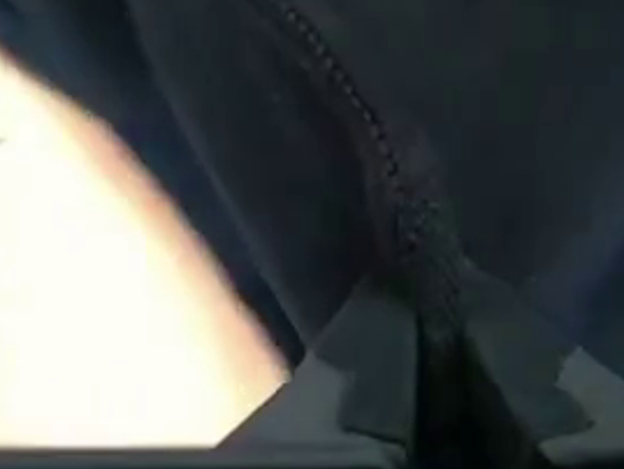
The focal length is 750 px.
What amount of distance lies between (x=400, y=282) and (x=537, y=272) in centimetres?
8.3

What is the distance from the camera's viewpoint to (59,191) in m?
0.185

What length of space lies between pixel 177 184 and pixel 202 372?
4.5 cm

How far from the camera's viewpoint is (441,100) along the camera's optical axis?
7.22 inches

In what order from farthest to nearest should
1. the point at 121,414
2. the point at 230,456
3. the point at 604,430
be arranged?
1. the point at 121,414
2. the point at 604,430
3. the point at 230,456

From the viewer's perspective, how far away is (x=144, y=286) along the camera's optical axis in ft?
0.569

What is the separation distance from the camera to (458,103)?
0.183 m

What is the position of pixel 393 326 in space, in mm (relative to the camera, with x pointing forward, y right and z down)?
(80, 9, 9)

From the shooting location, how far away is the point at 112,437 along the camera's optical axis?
16.0cm

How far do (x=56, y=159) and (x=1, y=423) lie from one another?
0.208 ft

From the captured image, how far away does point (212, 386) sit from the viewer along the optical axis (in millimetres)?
163

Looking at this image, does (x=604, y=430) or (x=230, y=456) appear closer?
(x=230, y=456)

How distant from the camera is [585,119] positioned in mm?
180

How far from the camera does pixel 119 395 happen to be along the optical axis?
16.3 cm

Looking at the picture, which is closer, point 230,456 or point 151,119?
point 230,456

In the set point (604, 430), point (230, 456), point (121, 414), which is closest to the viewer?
point (230, 456)

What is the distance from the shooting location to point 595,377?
68 mm

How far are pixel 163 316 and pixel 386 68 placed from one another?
79mm

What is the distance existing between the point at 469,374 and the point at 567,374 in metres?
0.013

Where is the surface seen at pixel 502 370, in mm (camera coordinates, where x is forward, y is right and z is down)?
(71, 18, 13)

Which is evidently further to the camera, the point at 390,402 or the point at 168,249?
the point at 168,249

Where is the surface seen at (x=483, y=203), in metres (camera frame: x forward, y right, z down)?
(0.173, 0.040, -0.007)
